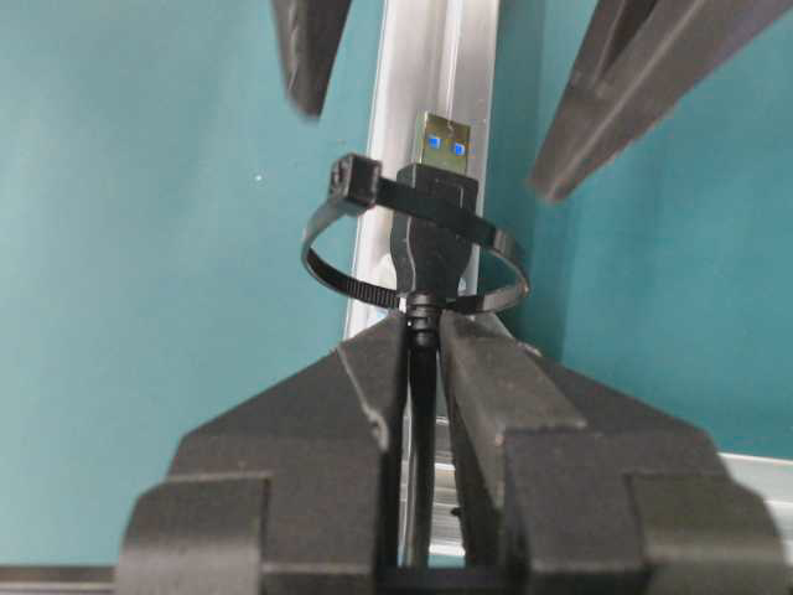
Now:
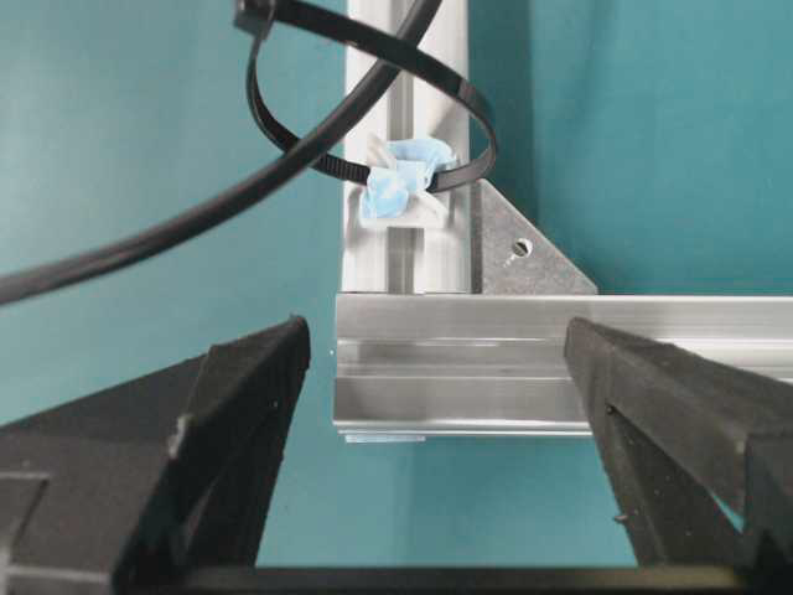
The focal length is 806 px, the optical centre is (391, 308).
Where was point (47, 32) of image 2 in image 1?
[61, 90]
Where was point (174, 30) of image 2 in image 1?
[191, 106]
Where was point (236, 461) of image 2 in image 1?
on the gripper
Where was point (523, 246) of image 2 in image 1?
hidden
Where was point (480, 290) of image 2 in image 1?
hidden
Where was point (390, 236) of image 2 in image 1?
hidden
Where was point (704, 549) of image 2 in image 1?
on the gripper
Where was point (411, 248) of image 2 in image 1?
hidden
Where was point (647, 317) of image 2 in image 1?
hidden
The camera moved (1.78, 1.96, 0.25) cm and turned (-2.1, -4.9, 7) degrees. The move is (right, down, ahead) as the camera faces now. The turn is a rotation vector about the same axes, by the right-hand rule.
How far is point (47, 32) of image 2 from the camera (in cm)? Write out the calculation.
Same point in image 1: (61, 90)
Lens distortion: small
With the camera's turn undone = (61, 90) rotated by (2.1, 4.9, -7) degrees = (111, 103)
Disparity in y = 103 - 32 = 71 px
Pixels from centre = 103 - 308 = -205 px
Depth = (focal length × move down - pixels from centre × move ahead) / disparity = (806 × 1.96 - (-205) × 0.25) / 71 = (1579.76 - (-51.25)) / 71 = 1631.01 / 71 = 23.0 cm
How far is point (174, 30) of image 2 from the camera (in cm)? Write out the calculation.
Same point in image 1: (191, 106)
Lens distortion: small
With the camera's turn undone = (191, 106) rotated by (2.1, 4.9, -7) degrees = (237, 100)
Disparity in y = 100 - 30 = 70 px
Pixels from centre = 100 - 308 = -208 px
Depth = (focal length × move down - pixels from centre × move ahead) / disparity = (806 × 1.96 - (-208) × 0.25) / 70 = (1579.76 - (-52)) / 70 = 1631.76 / 70 = 23.3 cm
